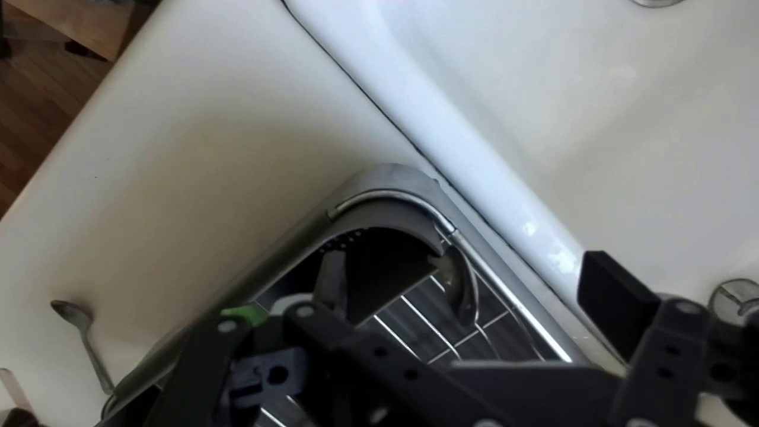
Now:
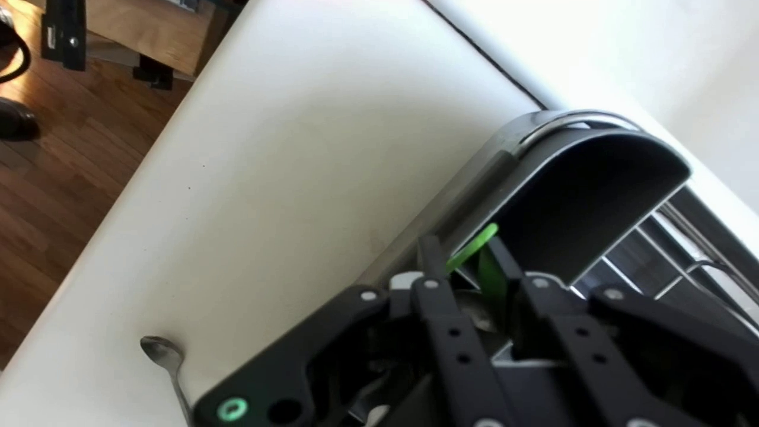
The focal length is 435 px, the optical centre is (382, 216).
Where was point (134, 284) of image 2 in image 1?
[47, 253]
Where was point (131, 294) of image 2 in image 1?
[44, 261]
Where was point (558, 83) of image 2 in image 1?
[427, 132]
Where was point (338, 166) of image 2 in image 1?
[230, 176]
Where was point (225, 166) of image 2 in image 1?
[127, 162]
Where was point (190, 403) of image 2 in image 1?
[97, 357]
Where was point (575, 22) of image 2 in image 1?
[500, 47]
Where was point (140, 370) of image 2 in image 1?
[51, 326]
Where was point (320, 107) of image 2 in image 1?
[215, 121]
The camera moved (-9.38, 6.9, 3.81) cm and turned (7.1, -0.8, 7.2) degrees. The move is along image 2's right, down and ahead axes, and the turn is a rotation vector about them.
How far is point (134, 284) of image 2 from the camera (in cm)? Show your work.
In image 1: (47, 253)
Lens distortion: small
With the camera's turn undone = (47, 253) rotated by (-7.1, 0.8, -7.2) degrees = (59, 350)
Parallax in x = 59 - 134 = -75 px
Pixels from centre = 59 - 382 = -323 px
Depth = (focal length · move right - pixels from centre · move ahead) / parallax = (435 · (-9.38) - (-323) · 3.81) / (-75) = (-4080.3 - (-1230.63)) / (-75) = -2849.67 / (-75) = 38.0 cm
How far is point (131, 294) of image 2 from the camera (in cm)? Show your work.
In image 1: (44, 261)
Lens distortion: small
With the camera's turn undone = (44, 261) rotated by (-7.1, 0.8, -7.2) degrees = (57, 358)
Parallax in x = 57 - 131 = -74 px
Pixels from centre = 57 - 382 = -325 px
Depth = (focal length · move right - pixels from centre · move ahead) / parallax = (435 · (-9.38) - (-325) · 3.81) / (-74) = (-4080.3 - (-1238.25)) / (-74) = -2842.05 / (-74) = 38.4 cm
